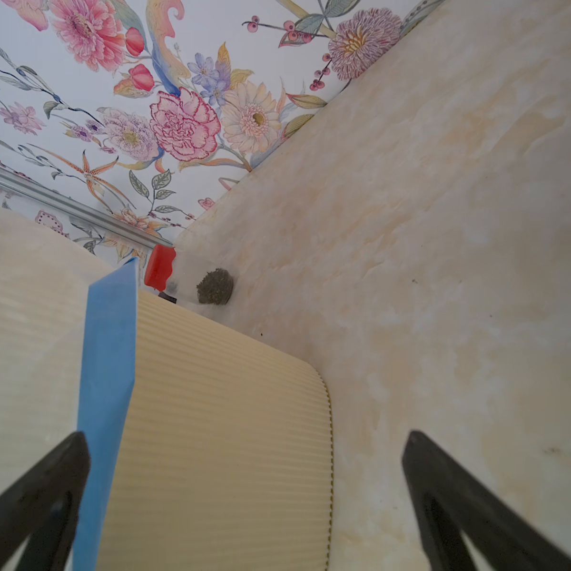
- Would the lid have to move rightward in the picture to reach its centre?
- Yes.
- For someone facing the lens head-on, which arm, left or right, could reach the lid without crossing their body?
- Right.
